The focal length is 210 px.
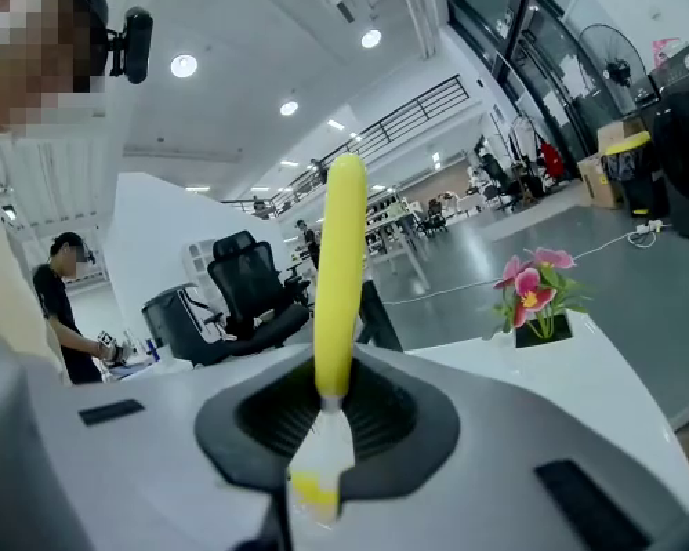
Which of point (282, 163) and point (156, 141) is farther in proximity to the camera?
point (282, 163)

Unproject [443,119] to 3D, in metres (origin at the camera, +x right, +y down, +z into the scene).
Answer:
(2.640, -3.917, 4.175)

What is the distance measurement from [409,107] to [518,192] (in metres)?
3.646

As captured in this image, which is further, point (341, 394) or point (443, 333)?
point (443, 333)

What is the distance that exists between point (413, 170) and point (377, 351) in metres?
6.203

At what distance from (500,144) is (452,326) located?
14.897 ft

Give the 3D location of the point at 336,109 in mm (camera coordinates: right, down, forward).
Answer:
(-199, -4664, 4773)

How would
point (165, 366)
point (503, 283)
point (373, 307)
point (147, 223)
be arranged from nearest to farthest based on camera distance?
point (503, 283) < point (373, 307) < point (165, 366) < point (147, 223)

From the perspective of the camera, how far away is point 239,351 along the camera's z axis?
1.052 m

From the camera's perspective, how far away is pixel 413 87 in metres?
4.051

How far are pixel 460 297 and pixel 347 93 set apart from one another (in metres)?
5.902

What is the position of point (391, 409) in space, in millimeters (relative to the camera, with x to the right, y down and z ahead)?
(17, 50, 71)

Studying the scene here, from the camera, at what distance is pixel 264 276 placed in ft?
5.085

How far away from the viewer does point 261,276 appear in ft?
5.064

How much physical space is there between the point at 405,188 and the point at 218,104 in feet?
17.257

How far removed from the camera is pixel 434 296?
181.6 centimetres

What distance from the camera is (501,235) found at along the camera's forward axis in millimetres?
2300

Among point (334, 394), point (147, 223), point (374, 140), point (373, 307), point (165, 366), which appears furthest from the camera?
point (374, 140)

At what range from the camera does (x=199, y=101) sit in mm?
2945

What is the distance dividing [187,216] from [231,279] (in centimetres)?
303.7

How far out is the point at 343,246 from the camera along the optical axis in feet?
0.256

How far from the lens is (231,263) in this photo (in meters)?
1.488

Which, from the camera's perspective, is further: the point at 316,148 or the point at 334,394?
the point at 316,148
